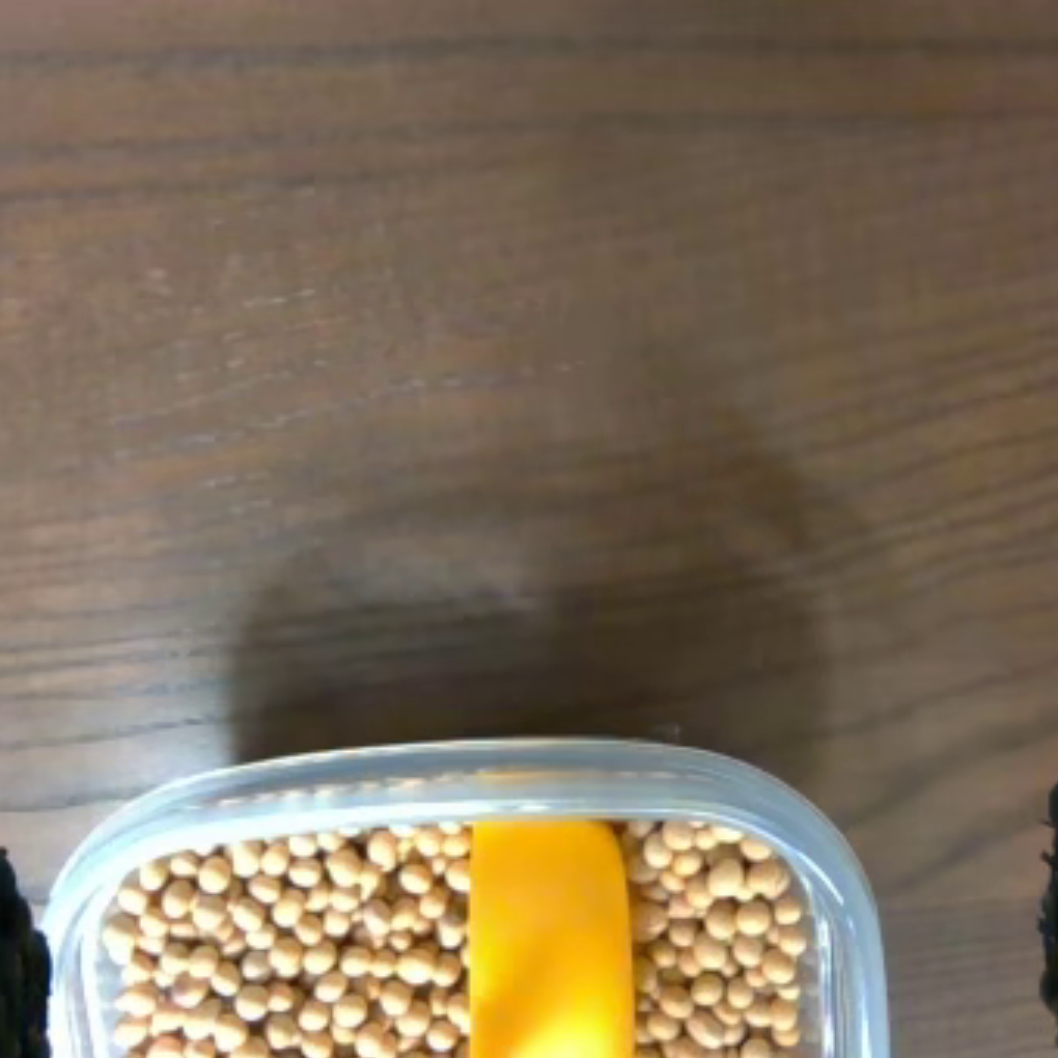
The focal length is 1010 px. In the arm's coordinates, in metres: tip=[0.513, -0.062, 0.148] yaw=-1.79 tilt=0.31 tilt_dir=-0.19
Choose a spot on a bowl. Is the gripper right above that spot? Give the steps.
Bowl: at (490, 779)
Spot straight below the gripper: (514, 624)
Offset right in the picture ≈ -0.004 m
Offset up in the picture ≈ -0.016 m
Picture right, in the arm's axes = (cos(yaw), sin(yaw)) = (cos(-1.79), sin(-1.79)) = (-0.217, -0.976)
Picture up, in the arm's axes = (-sin(yaw), cos(yaw)) = (0.976, -0.217)
Move = offset right × picture right + offset up × picture up = -0.004 × (-0.217, -0.976) + (-0.016) × (0.976, -0.217) = (-0.015, 0.007) m
Target = tip + move = (0.513, -0.062) + (-0.015, 0.007) = (0.498, -0.055) m
Length of the move = √((-0.015)² + 0.007²) = 0.017 m
Lined up (within 0.02 m)? 0.017 < 0.02, so yes
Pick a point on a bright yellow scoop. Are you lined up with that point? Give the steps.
Bright yellow scoop: at (552, 903)
Spot straight below the gripper: (514, 624)
Offset right in the picture ≈ 0.008 m
Offset up in the picture ≈ -0.040 m
Picture right, in the arm's axes = (cos(yaw), sin(yaw)) = (cos(-1.79), sin(-1.79)) = (-0.217, -0.976)
Picture up, in the arm's axes = (-sin(yaw), cos(yaw)) = (0.976, -0.217)
Move = offset right × picture right + offset up × picture up = 0.008 × (-0.217, -0.976) + (-0.040) × (0.976, -0.217) = (-0.041, 0.001) m
Target = tip + move = (0.513, -0.062) + (-0.041, 0.001) = (0.472, -0.061) m
Length of the move = √((-0.041)² + 0.001²) = 0.041 m
Lined up (within 0.02 m)? 0.041 ≥ 0.02, so no
